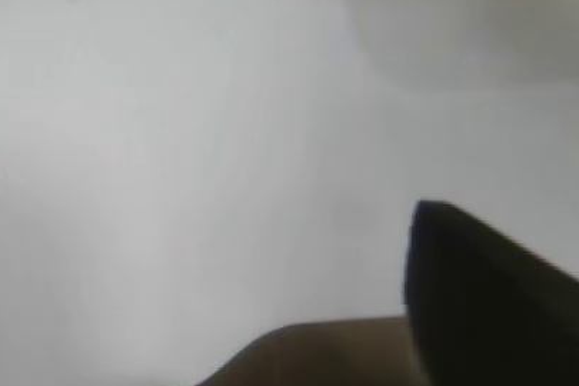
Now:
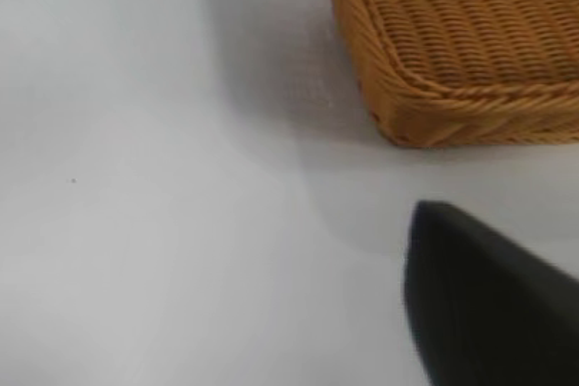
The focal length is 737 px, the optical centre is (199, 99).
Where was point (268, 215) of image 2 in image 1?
[300, 38]
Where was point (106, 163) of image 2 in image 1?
out of view
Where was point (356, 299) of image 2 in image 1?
[392, 136]
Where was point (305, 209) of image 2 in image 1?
[343, 32]
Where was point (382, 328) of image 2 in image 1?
[417, 168]
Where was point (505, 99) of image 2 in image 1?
out of view
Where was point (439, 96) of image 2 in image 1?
out of view
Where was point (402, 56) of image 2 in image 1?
out of view
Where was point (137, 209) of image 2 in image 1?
[152, 28]
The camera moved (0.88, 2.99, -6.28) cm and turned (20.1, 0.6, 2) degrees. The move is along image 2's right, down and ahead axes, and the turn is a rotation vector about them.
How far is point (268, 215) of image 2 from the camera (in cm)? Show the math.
In image 1: (300, 38)
Lens distortion: small
With the camera's turn undone = (300, 38) rotated by (-20.1, -0.6, -2) degrees = (298, 298)
Disparity in y = 298 - 215 = 83 px
Pixels from centre = 298 - 99 = 199 px
Depth = (focal length · move down - pixels from centre · move ahead) / disparity = (737 · 2.99 - 199 · (-6.28)) / 83 = (2203.63 - (-1249.72)) / 83 = 3453.35 / 83 = 41.6 cm
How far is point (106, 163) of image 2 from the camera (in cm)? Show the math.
In image 1: out of view, so can't triangulate
Depth ≈ 42.3 cm
